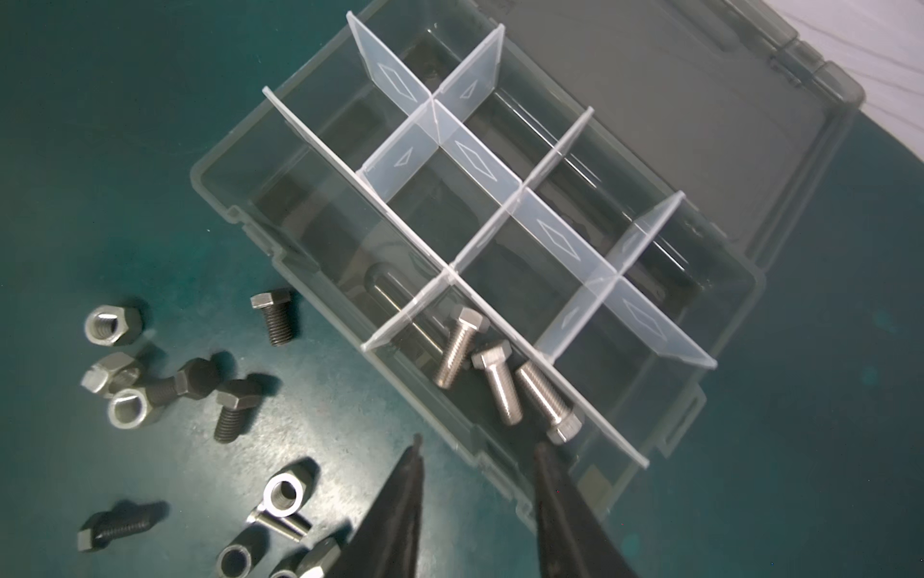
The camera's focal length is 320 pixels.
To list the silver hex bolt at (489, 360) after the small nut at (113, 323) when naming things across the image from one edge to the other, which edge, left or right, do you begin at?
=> left
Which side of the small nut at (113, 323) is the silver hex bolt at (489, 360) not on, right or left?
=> left
